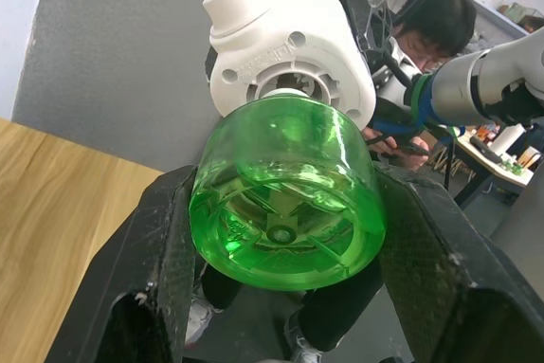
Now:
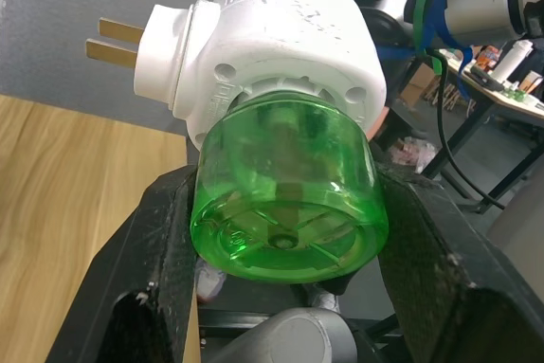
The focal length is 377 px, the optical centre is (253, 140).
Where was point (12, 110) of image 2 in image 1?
[26, 139]
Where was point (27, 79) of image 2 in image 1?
[43, 111]
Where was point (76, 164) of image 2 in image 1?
[77, 195]
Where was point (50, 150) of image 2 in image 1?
[55, 179]
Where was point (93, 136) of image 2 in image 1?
[97, 170]
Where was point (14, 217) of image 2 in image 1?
[13, 240]
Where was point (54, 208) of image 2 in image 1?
[51, 234]
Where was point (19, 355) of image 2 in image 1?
out of view
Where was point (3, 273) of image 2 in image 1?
out of view
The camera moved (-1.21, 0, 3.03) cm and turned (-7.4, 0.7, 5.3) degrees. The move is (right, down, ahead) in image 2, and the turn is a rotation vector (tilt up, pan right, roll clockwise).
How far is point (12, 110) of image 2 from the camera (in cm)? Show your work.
Match in image 1: (26, 139)
Lens distortion: small
Without the rotation = (26, 139) rotated by (7.4, -0.7, -5.3) degrees = (17, 111)
Parallax in x = 17 - 12 = 5 px, too small to triangulate
Estimated depth ≈ 48.3 cm
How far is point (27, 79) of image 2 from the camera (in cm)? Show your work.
Match in image 1: (43, 111)
Lens distortion: small
Without the rotation = (43, 111) rotated by (7.4, -0.7, -5.3) degrees = (30, 81)
Parallax in x = 30 - 27 = 3 px, too small to triangulate
Estimated depth ≈ 73.8 cm
